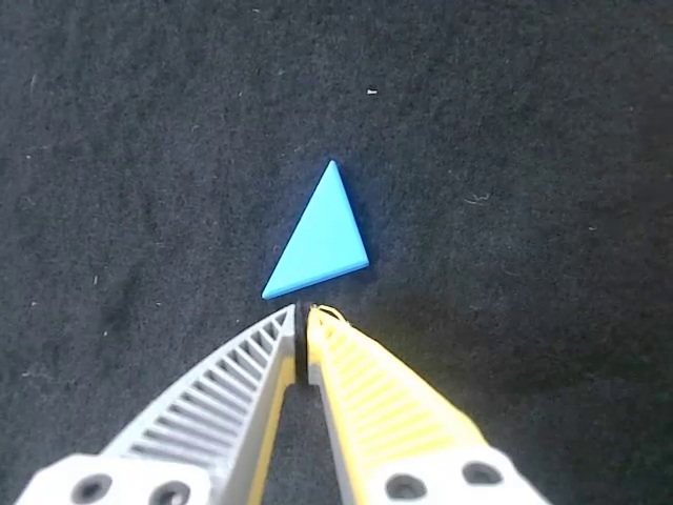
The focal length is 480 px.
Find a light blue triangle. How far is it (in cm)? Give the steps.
Pixel: (321, 238)
Edges: (295, 228), (368, 265)
Apparent span = √((368 − 295)² + (265 − 228)²) = 82 px
Physical span ≈ 2.4 cm
Depth = focal length × physical span ÷ apparent span = 480 × 2.4 ÷ 82 = 14.0 cm
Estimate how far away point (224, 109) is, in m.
0.164
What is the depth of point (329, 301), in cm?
14.6
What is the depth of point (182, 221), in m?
0.159
